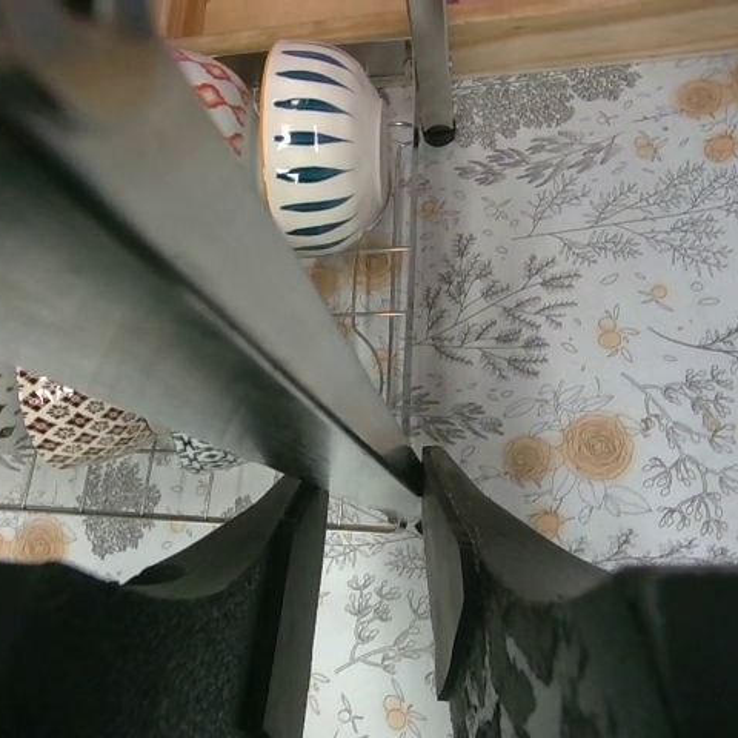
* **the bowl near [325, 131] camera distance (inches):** 11
